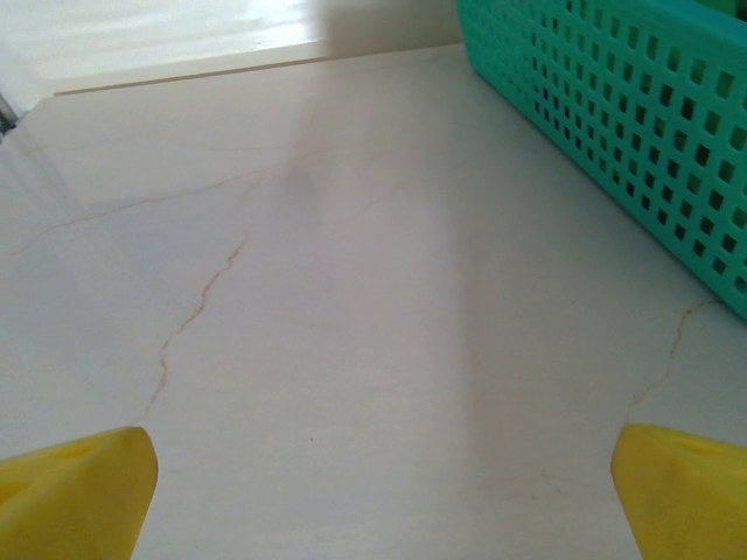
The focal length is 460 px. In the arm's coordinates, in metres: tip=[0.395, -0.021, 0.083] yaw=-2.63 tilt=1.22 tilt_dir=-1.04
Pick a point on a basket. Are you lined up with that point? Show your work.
Basket: pixel (634, 84)
Where the gripper would land if it went straight down: (399, 543)
Gap right in the picture ≈ 0.101 m
Gap up in the picture ≈ 0.136 m
Picture right, in the arm's axes = (cos(yaw), sin(yaw)) = (cos(-2.63), sin(-2.63)) = (-0.872, -0.490)
Picture up, in the arm's axes = (-sin(yaw), cos(yaw)) = (0.490, -0.872)
Move = gap right × picture right + gap up × picture up = 0.101 × (-0.872, -0.490) + 0.136 × (0.490, -0.872) = (-0.021, -0.168) m
New position = tip + move = (0.395, -0.021) + (-0.021, -0.168) = (0.374, -0.189) m
Length of the move = √((-0.021)² + (-0.168)²) = 0.169 m
Lined up (within 0.02 m)? 0.169 ≥ 0.02, so no
